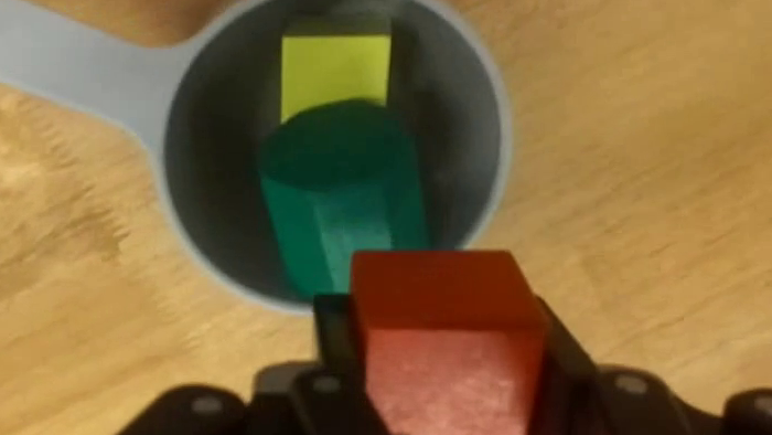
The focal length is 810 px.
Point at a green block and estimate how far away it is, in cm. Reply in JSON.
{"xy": [344, 197], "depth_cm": 18.5}
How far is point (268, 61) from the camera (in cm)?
23.4
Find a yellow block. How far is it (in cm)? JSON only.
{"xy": [334, 66], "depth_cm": 20.4}
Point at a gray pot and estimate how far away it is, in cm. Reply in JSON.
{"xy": [71, 63], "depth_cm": 17.9}
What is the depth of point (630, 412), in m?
0.120
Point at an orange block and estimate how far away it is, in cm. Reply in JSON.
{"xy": [450, 395], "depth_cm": 14.5}
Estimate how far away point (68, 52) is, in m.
0.177
